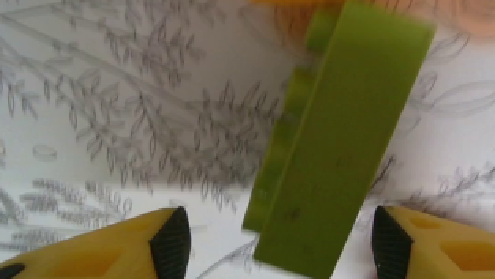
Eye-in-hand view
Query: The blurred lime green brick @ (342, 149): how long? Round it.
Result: Roughly 6cm.
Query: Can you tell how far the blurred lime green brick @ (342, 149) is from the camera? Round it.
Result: Roughly 8cm.
